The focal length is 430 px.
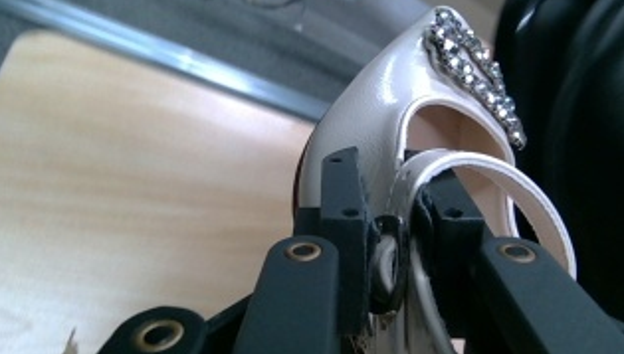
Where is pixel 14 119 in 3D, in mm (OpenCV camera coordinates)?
(-173, -34, 259)

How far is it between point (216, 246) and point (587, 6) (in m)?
0.265

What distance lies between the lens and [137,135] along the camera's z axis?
296mm

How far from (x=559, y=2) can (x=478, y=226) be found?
0.209 meters

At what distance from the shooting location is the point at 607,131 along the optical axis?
0.677 ft

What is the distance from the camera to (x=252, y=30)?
1.434 m

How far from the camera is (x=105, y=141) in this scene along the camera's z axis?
0.283 meters

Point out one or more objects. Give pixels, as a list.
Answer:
- pale sandal [415,131]

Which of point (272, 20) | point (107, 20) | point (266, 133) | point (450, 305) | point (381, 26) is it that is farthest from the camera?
point (381, 26)

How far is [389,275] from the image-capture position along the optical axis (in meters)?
0.084

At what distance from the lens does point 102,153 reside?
0.278 m

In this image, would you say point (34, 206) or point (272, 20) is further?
point (272, 20)

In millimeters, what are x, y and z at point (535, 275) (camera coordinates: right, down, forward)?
(34, 15, 63)

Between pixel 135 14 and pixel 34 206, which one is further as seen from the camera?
pixel 135 14

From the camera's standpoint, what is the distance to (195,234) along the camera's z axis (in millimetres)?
285

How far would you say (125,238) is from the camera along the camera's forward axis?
0.261 m

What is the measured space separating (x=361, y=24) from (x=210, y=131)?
1678 millimetres

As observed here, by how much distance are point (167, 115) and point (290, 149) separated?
0.102 m
